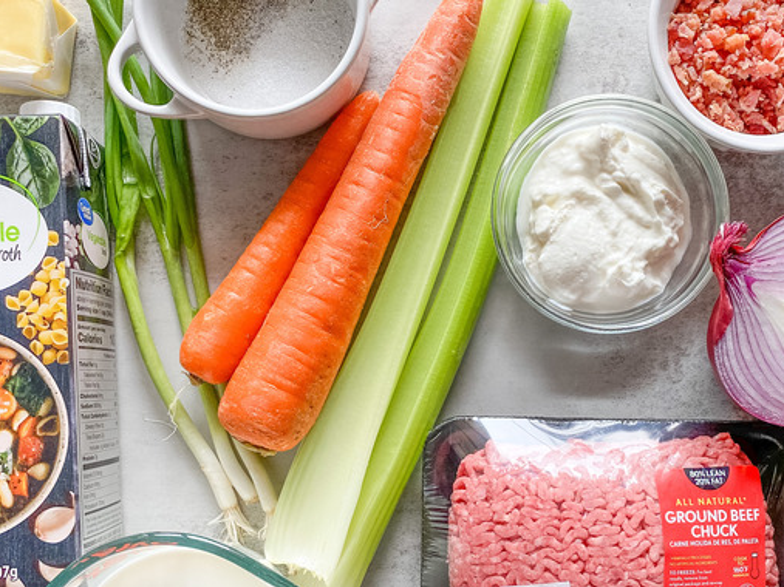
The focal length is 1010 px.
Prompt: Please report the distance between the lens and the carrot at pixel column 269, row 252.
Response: Roughly 42.5 cm

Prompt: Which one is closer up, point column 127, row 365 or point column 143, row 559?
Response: Point column 143, row 559

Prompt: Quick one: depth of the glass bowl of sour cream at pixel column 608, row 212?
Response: Roughly 39.5 cm

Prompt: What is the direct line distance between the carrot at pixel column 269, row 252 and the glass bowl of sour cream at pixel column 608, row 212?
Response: Roughly 14.3 cm

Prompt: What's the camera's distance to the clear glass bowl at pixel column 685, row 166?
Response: Roughly 42.2 cm

